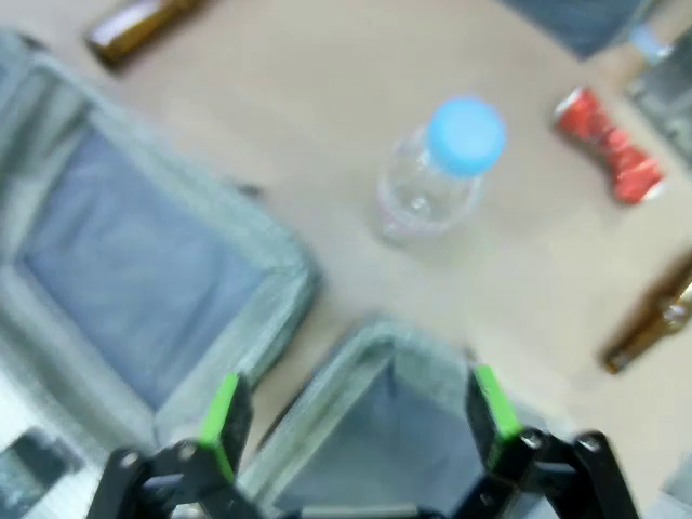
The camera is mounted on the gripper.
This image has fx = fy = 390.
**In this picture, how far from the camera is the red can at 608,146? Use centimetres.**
28.9 centimetres

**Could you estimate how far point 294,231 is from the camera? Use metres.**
0.317 metres

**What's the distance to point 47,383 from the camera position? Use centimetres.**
24.1 centimetres

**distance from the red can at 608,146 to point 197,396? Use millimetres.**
413 millimetres

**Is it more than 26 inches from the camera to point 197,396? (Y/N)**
N

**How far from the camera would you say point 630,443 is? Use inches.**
11.7 inches

